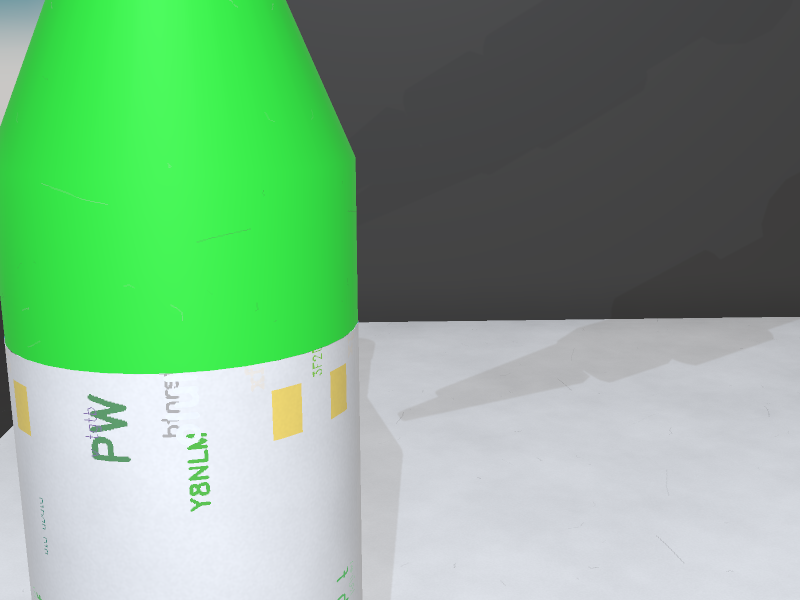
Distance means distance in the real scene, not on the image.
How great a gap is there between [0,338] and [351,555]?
349.9 cm

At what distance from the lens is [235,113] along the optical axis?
0.17m

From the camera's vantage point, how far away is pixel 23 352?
183mm

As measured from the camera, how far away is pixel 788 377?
25.50 inches

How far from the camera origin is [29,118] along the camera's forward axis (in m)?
0.17

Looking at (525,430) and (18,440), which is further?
(525,430)

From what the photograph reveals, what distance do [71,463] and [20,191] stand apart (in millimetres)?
52

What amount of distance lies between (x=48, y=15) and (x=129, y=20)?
0.79 inches

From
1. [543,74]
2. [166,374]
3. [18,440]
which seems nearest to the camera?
[166,374]

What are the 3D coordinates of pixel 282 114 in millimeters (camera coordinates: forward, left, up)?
(178, 22, 35)

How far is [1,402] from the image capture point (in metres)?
2.74

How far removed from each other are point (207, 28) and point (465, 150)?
1.980ft

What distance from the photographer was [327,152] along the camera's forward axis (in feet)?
0.61

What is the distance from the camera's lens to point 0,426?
8.367 ft

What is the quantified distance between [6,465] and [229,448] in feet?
1.24

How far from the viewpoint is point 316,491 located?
195mm

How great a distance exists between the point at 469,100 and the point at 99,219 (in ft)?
2.02

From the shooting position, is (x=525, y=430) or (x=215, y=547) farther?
(x=525, y=430)

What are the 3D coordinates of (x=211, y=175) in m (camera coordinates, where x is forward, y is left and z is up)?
(0.168, 0.034, 0.022)

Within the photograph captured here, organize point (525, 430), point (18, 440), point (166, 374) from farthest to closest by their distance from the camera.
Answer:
point (525, 430) → point (18, 440) → point (166, 374)

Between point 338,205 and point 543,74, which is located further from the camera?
point 543,74

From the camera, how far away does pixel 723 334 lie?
755mm

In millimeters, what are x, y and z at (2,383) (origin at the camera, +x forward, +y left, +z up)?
(2907, 1225, -257)
